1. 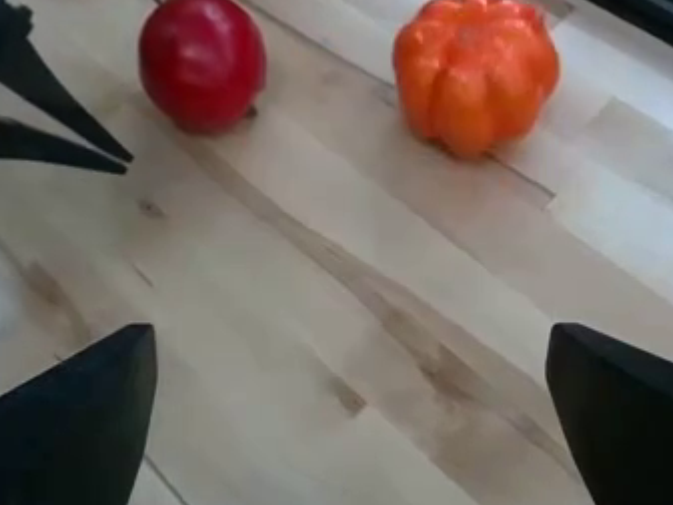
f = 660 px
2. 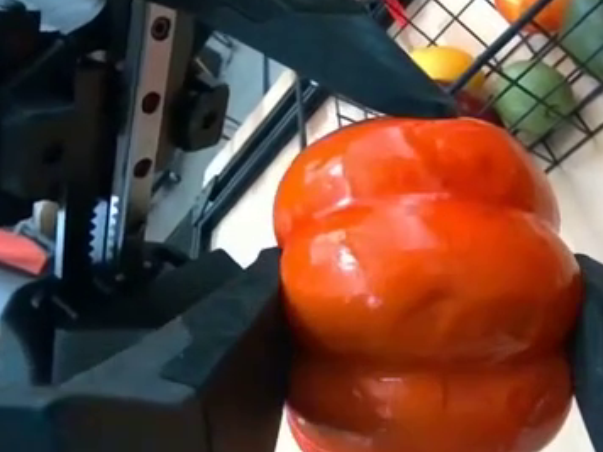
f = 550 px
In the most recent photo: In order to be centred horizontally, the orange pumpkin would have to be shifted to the left.
